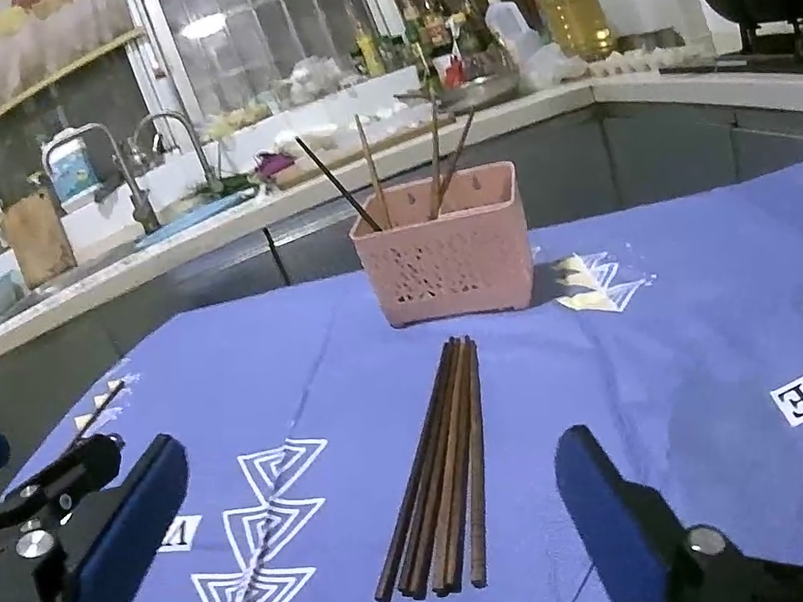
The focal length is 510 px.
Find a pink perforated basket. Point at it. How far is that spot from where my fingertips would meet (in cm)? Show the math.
Where the fingertips would meet: at (373, 443), depth ~ 12.9 cm
Pink perforated basket: at (470, 258), depth ~ 46.7 cm
Ahead = object depth - fingertip depth = 46.7 - 12.9 = 33.8 cm
Right of the fingertips ~ 9.2 cm
Down from the fingertips ~ -7.8 cm
Total distance = sqrt(ahead**2 + right**2 + down**2) = sqrt(33.8**2 + 9.2**2 + (-7.8)**2) = 35.9 cm
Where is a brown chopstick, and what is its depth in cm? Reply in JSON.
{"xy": [474, 374], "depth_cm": 40.8}
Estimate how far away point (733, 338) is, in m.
0.320
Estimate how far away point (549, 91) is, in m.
1.042
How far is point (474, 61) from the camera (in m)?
1.263
